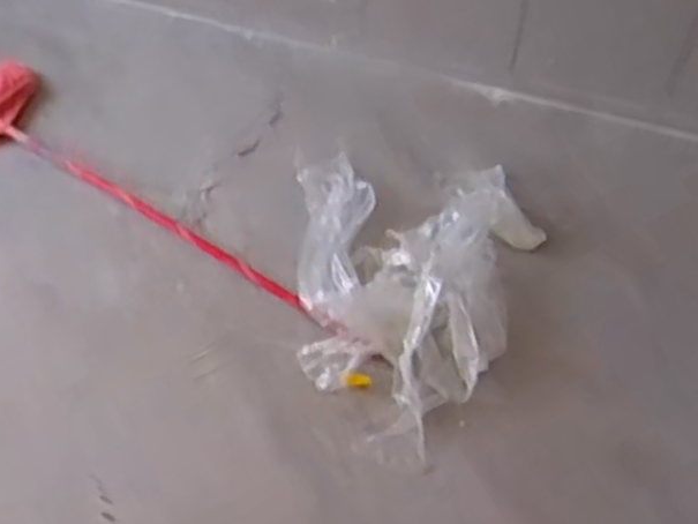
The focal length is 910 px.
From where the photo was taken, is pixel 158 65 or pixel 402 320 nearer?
pixel 402 320

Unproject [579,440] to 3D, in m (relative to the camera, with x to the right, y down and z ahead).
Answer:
(0.445, 0.344, 1.746)

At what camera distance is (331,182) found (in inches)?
82.28

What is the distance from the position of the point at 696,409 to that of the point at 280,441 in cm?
81.1

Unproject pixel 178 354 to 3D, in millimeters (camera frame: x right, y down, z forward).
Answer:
(-342, 186, 1848)

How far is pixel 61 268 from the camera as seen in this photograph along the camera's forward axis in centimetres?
198.1

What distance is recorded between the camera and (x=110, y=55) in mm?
2426

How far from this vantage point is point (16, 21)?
8.074 feet

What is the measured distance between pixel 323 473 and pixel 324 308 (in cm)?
33.4

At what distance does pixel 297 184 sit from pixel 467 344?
564 mm

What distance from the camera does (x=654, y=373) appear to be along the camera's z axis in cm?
181.7

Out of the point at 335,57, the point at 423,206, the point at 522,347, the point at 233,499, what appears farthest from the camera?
the point at 335,57

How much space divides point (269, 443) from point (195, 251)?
18.58 inches

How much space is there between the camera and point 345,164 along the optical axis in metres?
2.094

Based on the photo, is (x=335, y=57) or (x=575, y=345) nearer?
(x=575, y=345)

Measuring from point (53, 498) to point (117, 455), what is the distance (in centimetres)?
13.0

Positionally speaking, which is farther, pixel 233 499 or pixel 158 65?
pixel 158 65

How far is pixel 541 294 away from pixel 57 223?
41.90 inches

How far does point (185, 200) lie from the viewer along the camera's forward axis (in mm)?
2148

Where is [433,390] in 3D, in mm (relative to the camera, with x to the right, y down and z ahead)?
(166, 253, 1792)

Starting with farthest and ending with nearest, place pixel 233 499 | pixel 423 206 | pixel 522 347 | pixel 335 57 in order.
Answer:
1. pixel 335 57
2. pixel 423 206
3. pixel 522 347
4. pixel 233 499

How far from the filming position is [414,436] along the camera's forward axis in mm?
1748

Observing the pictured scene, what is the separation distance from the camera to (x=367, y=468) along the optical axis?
172.8 centimetres
